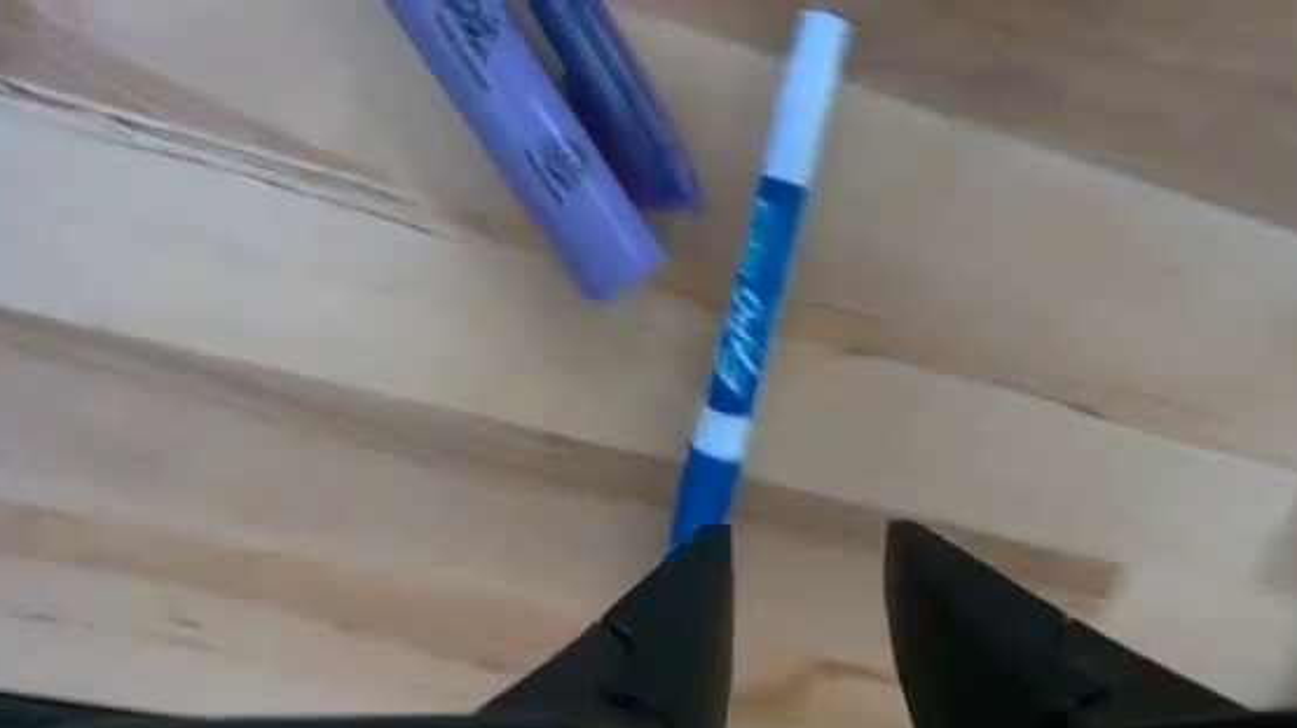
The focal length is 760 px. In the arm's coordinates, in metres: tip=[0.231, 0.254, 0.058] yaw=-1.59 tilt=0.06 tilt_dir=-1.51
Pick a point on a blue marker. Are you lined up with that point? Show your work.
Blue marker: pixel (743, 305)
Where the gripper would land: (776, 402)
Offset right in the picture ≈ -0.007 m
Offset up in the picture ≈ 0.024 m
Picture right, in the arm's axes = (cos(yaw), sin(yaw)) = (cos(-1.59), sin(-1.59)) = (-0.019, -1.000)
Picture up, in the arm's axes = (-sin(yaw), cos(yaw)) = (1.000, -0.019)
Move = offset right × picture right + offset up × picture up = -0.007 × (-0.019, -1.000) + 0.024 × (1.000, -0.019) = (0.024, 0.007) m
Goal = tip + move = (0.231, 0.254) + (0.024, 0.007) = (0.255, 0.261) m
Distance to move = √(0.024² + 0.007²) = 0.025 m
Lined up (within 0.02 m)? 0.025 ≥ 0.02, so no
